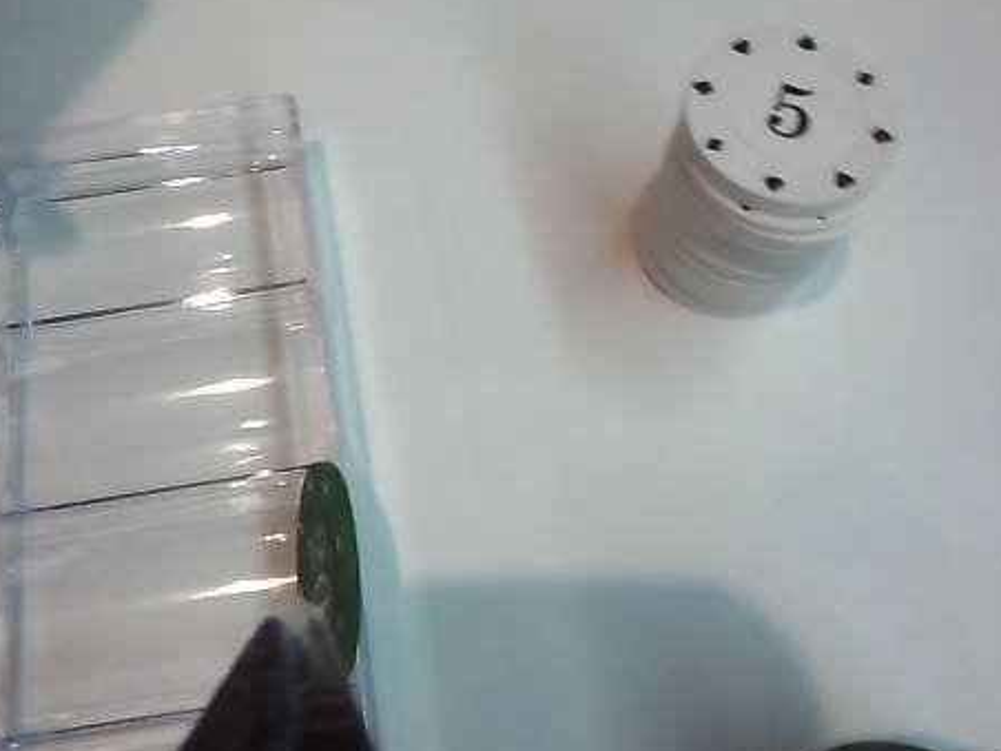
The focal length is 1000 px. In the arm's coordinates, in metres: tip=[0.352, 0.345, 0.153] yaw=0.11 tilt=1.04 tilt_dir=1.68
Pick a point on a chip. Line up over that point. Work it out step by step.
Chip: pixel (331, 568)
Spot straight below the gripper: (340, 695)
Error right in the picture ≈ -0.002 m
Error up in the picture ≈ 0.018 m
Picture right, in the arm's axes = (cos(yaw), sin(yaw)) = (cos(0.11), sin(0.11)) = (0.994, 0.110)
Picture up, in the arm's axes = (-sin(yaw), cos(yaw)) = (-0.110, 0.994)
Move = error right × picture right + error up × picture up = -0.002 × (0.994, 0.110) + 0.018 × (-0.110, 0.994) = (-0.004, 0.018) m
New position = tip + move = (0.352, 0.345) + (-0.004, 0.018) = (0.348, 0.363) m
Length of the move = √((-0.004)² + 0.018²) = 0.018 m
Lined up before moving (within 0.02 m)? 0.018 < 0.02, so yes
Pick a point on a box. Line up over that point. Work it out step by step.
Box: pixel (131, 302)
Spot straight below the gripper: (340, 695)
Error right in the picture ≈ -0.053 m
Error up in the picture ≈ 0.080 m
Picture right, in the arm's axes = (cos(yaw), sin(yaw)) = (cos(0.11), sin(0.11)) = (0.994, 0.110)
Picture up, in the arm's axes = (-sin(yaw), cos(yaw)) = (-0.110, 0.994)
Move = error right × picture right + error up × picture up = -0.053 × (0.994, 0.110) + 0.080 × (-0.110, 0.994) = (-0.061, 0.074) m
New position = tip + move = (0.352, 0.345) + (-0.061, 0.074) = (0.291, 0.419) m
Length of the move = √((-0.061)² + 0.074²) = 0.096 m
Lined up before moving (within 0.02 m)? 0.096 ≥ 0.02, so no
